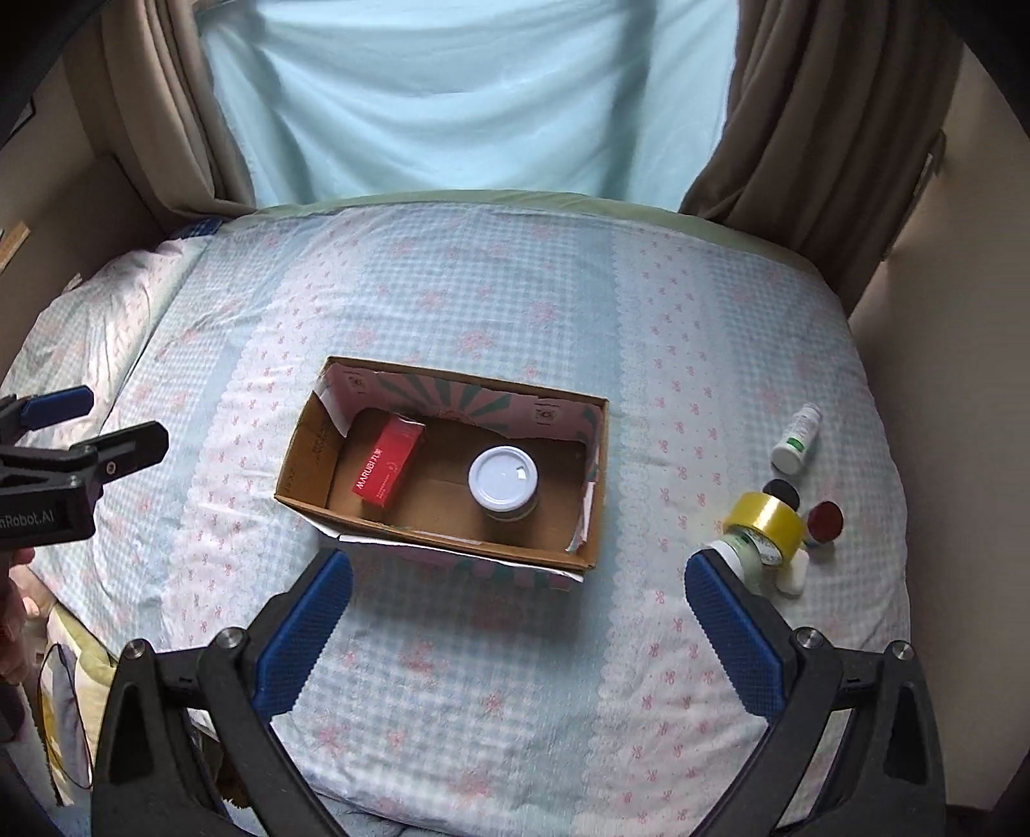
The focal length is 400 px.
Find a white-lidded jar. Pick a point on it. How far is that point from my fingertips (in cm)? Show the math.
Where the fingertips would meet: at (518, 550), depth ≈ 12.9 cm
White-lidded jar: at (503, 480), depth ≈ 40.0 cm
Forward = object depth - fingertip depth = 40.0 - 12.9 = 27.1 cm
Right of the fingertips ≈ -1.4 cm
Down from the fingertips ≈ 0.3 cm
Straight-line distance = √(forward² + right² + down²) = √(27.1² + (-1.4)² + 0.3²) = 27.1 cm
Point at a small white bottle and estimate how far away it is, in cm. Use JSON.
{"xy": [799, 438], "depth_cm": 42.0}
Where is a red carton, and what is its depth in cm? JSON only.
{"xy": [387, 468], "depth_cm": 41.7}
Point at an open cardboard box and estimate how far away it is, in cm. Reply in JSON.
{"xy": [302, 464], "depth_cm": 38.6}
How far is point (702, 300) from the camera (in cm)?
56.8
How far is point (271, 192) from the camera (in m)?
0.909
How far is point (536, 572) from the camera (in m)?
0.362
